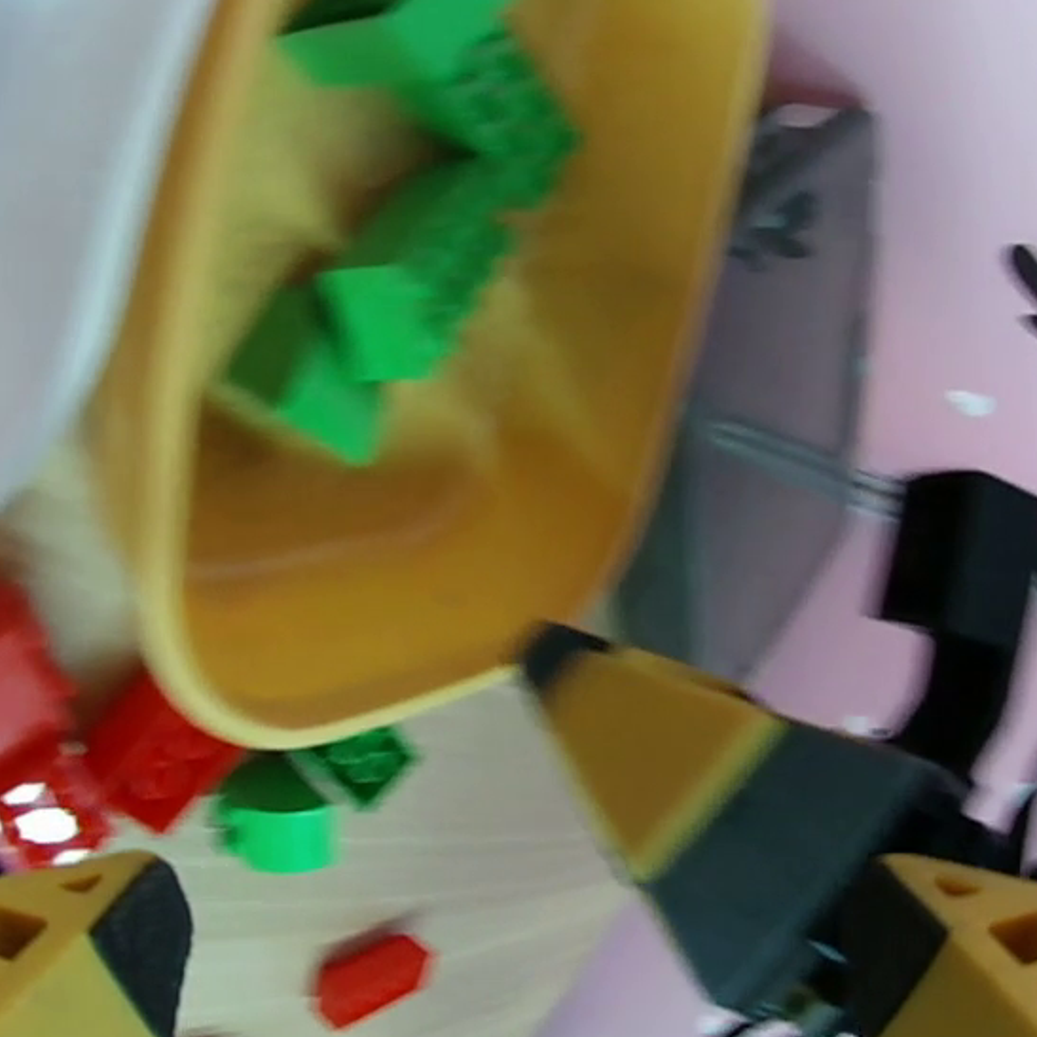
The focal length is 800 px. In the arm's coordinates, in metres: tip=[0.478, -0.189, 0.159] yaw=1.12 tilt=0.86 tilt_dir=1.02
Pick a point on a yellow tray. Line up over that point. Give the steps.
Yellow tray: pixel (323, 598)
Where the gripper would land: (183, 633)
Offset right in the picture ≈ 0.061 m
Offset up in the picture ≈ -0.048 m, after correcting for the viewing angle (in raw pixels, the point is above the landing spot)
Picture right, in the arm's axes = (cos(yaw), sin(yaw)) = (cos(1.12), sin(1.12)) = (0.436, 0.900)
Picture up, in the arm's axes = (-sin(yaw), cos(yaw)) = (-0.900, 0.436)
Move = offset right × picture right + offset up × picture up = 0.061 × (0.436, 0.900) + (-0.048) × (-0.900, 0.436) = (0.070, 0.034) m
New position = tip + move = (0.478, -0.189) + (0.070, 0.034) = (0.548, -0.155) m
Distance to move = √(0.070² + 0.034²) = 0.078 m
Lined up to begin with (within 0.02 m)? 0.078 ≥ 0.02, so no
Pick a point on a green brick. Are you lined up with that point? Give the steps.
Green brick: pixel (397, 18)
Where the gripper would land: (183, 633)
Offset right in the picture ≈ 0.073 m
Offset up in the picture ≈ 0.104 m
Picture right, in the arm's axes = (cos(yaw), sin(yaw)) = (cos(1.12), sin(1.12)) = (0.436, 0.900)
Picture up, in the arm's axes = (-sin(yaw), cos(yaw)) = (-0.900, 0.436)
Move = offset right × picture right + offset up × picture up = 0.073 × (0.436, 0.900) + 0.104 × (-0.900, 0.436) = (-0.062, 0.111) m
New position = tip + move = (0.478, -0.189) + (-0.062, 0.111) = (0.416, -0.078) m
Distance to move = √((-0.062)² + 0.111²) = 0.127 m
Lined up (within 0.02 m)? 0.127 ≥ 0.02, so no
